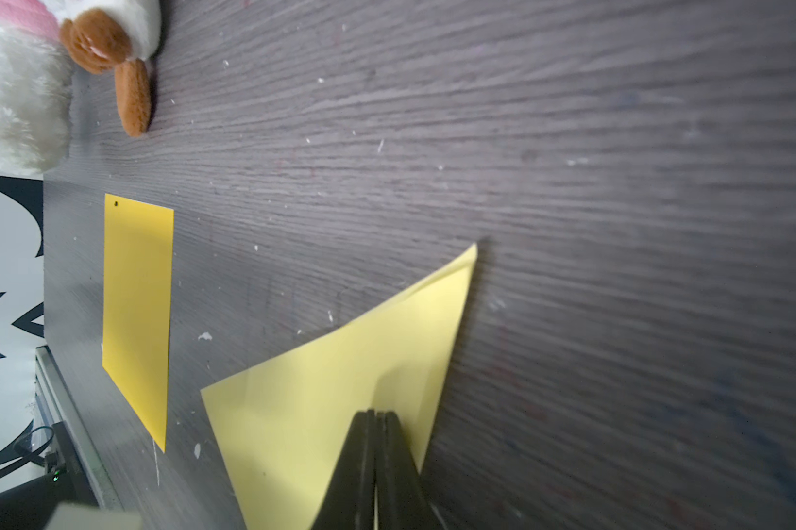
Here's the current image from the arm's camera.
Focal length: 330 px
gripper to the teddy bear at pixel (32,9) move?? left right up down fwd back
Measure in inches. Left: 11.1 inches / up: 5.0 inches / forward: 9.6 inches
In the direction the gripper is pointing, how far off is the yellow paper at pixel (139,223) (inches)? 5.7 inches
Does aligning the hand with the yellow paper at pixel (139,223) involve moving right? No
